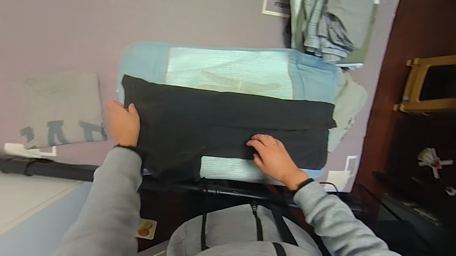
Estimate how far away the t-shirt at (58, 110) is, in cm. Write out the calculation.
Opposite edges: (20, 131), (105, 131)
Real size ~ 26.9 cm
Size in the image = 105 - 20 = 85 px
Focal length ~ 200 px
Distance from the camera = focal length * real size / size in the image = 200 * 26.9 / 85 = 63.3 cm
